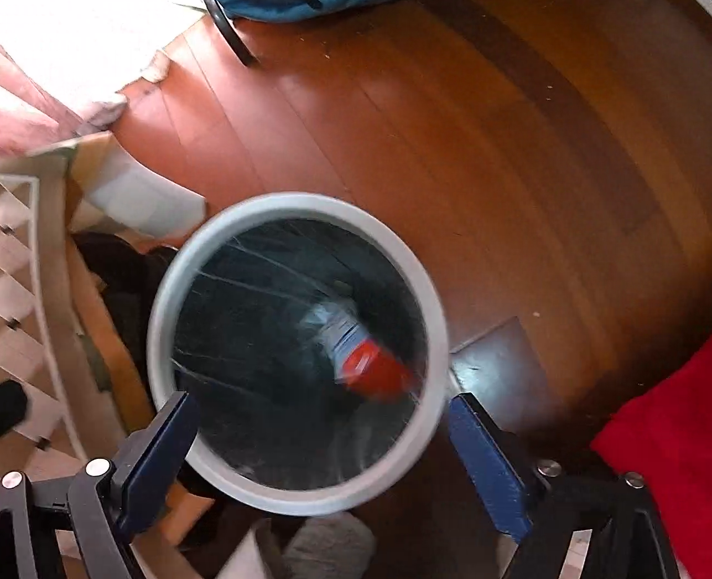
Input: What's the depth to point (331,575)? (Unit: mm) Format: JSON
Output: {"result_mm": 372}
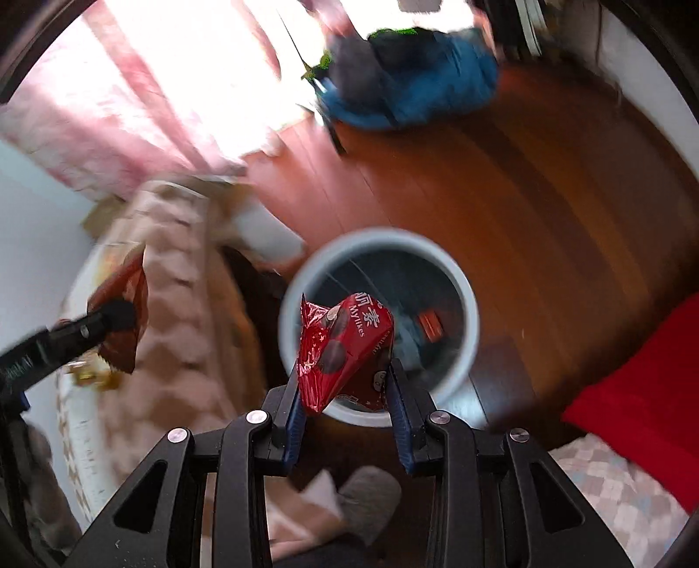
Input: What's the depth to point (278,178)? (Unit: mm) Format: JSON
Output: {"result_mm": 865}
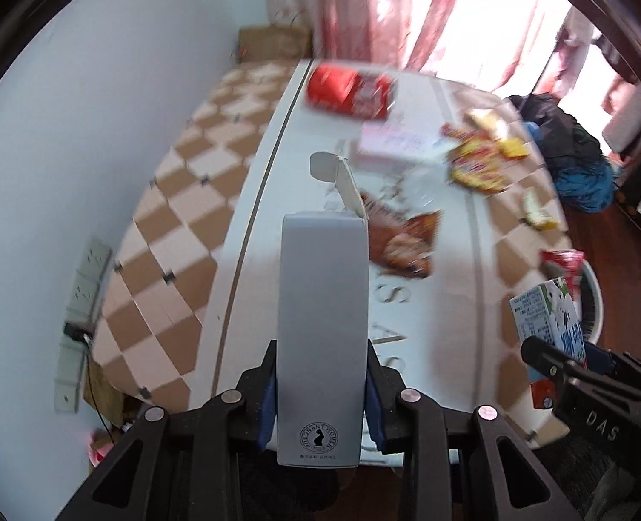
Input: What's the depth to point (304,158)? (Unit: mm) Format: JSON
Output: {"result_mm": 284}
